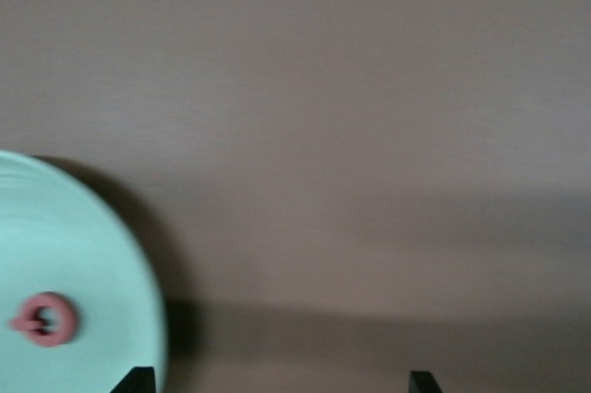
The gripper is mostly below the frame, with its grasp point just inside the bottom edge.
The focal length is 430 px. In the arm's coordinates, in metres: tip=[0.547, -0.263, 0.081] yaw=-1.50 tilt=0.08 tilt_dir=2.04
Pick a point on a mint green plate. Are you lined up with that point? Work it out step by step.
Mint green plate: pixel (31, 232)
Going straight down, the gripper lands at: (303, 317)
Error right in the picture ~ -0.160 m
Error up in the picture ~ 0.051 m
Picture right, in the arm's axes = (cos(yaw), sin(yaw)) = (cos(-1.50), sin(-1.50)) = (0.071, -0.997)
Picture up, in the arm's axes = (-sin(yaw), cos(yaw)) = (0.997, 0.071)
Move = error right * picture right + error up * picture up = -0.160 * (0.071, -0.997) + 0.051 * (0.997, 0.071) = (0.039, 0.163) m
New position = tip + move = (0.547, -0.263) + (0.039, 0.163) = (0.586, -0.100) m
Length of the move = sqrt(0.039**2 + 0.163**2) = 0.168 m
Lined up (within 0.02 m)? 0.168 >= 0.02, so no
